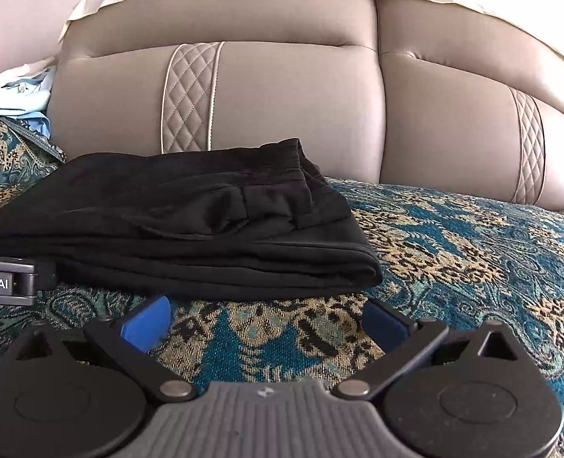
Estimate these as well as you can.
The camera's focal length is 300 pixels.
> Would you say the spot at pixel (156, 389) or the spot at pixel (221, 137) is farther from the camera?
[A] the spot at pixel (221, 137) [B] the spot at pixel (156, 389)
A
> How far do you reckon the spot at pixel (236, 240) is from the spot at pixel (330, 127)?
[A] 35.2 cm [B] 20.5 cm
A
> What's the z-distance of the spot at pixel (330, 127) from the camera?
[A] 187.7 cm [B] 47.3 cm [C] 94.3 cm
B
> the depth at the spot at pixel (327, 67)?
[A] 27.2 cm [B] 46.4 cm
B
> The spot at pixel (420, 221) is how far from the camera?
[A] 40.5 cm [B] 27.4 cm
B
